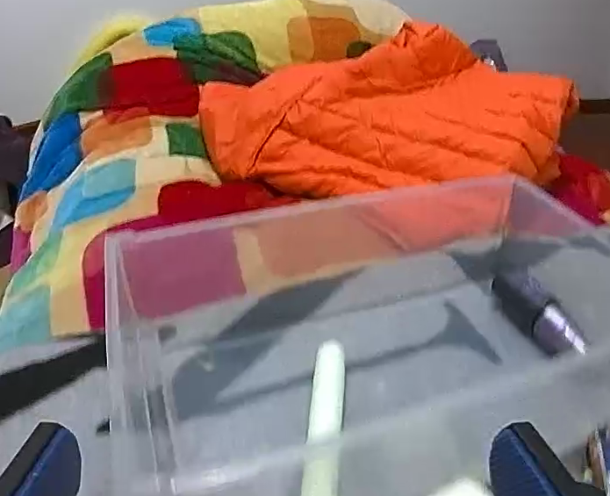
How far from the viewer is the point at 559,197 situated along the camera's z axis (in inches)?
27.01

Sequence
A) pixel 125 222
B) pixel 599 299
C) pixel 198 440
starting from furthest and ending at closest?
pixel 125 222 > pixel 599 299 > pixel 198 440

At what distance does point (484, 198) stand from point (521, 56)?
204.3cm

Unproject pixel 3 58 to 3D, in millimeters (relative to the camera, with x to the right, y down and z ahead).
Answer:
(-969, -633, 1484)

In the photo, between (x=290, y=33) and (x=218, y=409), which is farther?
(x=290, y=33)

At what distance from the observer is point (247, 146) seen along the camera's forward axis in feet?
2.178

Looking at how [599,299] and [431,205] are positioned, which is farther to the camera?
[431,205]

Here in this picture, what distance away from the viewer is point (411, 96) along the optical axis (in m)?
0.714

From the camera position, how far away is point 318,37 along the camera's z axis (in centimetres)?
92.0

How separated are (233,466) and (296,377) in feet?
0.441

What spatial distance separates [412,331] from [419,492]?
0.128 meters

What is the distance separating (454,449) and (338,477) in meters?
0.049

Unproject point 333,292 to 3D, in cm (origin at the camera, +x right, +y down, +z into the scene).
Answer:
(1.7, 2.7, 32.9)

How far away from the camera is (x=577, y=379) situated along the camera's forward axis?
0.194m

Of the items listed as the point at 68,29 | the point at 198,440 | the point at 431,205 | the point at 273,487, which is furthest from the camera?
the point at 68,29

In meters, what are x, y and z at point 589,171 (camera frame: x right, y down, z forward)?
(0.447, -0.125, 0.760)

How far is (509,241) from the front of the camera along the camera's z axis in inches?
13.73

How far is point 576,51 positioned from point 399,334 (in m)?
2.329

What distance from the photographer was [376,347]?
12.05 inches

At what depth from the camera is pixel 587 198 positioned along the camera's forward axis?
2.326ft

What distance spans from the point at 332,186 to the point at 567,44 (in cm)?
204.2

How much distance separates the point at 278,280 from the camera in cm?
31.4

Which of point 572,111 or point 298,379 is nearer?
point 298,379
